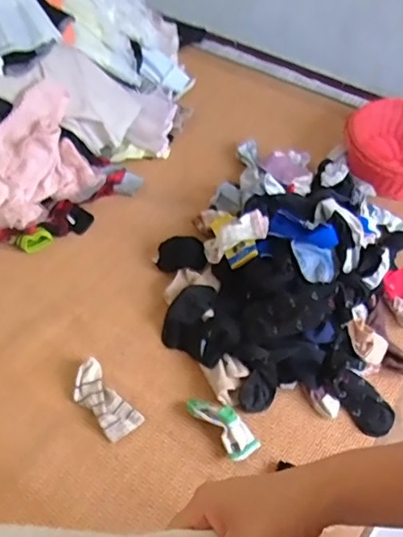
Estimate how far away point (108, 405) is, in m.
0.89
